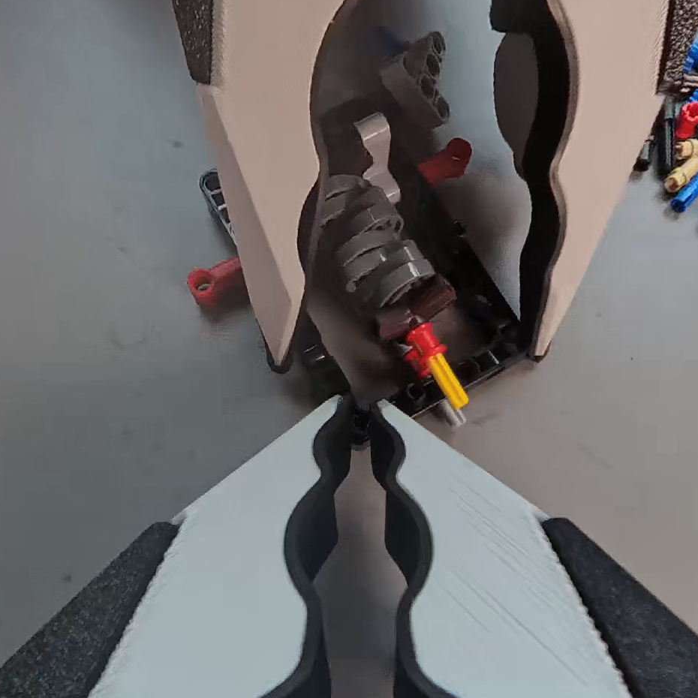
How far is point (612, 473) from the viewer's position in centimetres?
15.8

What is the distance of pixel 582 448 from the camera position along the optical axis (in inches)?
6.32

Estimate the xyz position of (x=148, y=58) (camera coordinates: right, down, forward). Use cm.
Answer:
(-6.0, -8.4, 20.7)

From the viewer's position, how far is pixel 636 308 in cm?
17.8

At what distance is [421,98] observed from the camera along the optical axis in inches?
7.23

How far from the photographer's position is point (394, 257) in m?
0.150

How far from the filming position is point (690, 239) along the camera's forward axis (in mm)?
187

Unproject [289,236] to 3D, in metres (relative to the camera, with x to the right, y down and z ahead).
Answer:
(-0.012, -0.022, 0.136)

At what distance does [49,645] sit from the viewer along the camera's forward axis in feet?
0.230

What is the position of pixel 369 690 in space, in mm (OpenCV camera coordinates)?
(6, 84, 135)

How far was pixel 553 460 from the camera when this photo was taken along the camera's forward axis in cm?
15.9

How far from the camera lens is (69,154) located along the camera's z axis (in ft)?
0.633
